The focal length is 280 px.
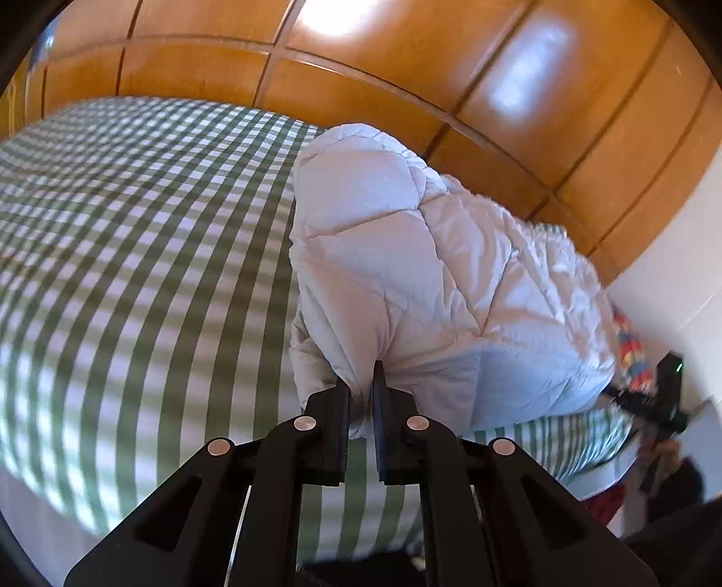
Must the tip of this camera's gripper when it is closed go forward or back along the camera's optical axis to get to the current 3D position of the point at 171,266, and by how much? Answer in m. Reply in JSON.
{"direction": "forward", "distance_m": 0.035}

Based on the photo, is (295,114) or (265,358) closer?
(265,358)

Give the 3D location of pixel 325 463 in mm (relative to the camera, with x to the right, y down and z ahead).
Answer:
(-9, 43, 64)

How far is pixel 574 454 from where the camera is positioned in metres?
0.20

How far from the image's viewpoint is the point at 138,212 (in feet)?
0.58

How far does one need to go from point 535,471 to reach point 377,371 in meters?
0.07

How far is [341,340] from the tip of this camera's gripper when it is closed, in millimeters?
26

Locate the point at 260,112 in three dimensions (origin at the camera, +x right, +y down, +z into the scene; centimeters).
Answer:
(-17.4, -32.8, 38.7)

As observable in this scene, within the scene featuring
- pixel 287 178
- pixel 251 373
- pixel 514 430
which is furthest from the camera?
pixel 287 178

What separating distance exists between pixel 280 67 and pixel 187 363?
525 mm

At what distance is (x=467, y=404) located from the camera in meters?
0.14

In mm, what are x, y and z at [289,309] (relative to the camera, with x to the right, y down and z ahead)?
(-49, 6, 188)

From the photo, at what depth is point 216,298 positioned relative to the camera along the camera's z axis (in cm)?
16.8

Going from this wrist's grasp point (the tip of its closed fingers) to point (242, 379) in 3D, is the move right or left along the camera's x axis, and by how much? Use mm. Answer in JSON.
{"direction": "left", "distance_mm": 67}

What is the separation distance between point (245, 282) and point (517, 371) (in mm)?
186

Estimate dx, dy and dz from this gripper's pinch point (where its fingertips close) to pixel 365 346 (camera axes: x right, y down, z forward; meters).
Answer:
(0.002, -0.015, -0.015)

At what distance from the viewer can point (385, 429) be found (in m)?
0.08

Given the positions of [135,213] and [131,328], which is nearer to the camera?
[131,328]

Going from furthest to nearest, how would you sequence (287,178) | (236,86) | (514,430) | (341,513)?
(236,86), (287,178), (514,430), (341,513)

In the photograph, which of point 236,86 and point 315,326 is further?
point 236,86

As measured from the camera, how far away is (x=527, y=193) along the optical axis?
0.60m

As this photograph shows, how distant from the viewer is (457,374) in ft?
0.44

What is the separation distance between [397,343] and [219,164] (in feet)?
0.92

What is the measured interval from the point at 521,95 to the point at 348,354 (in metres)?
0.64

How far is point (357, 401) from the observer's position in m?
0.10

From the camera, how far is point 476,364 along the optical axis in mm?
134

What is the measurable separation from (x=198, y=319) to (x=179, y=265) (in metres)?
0.05
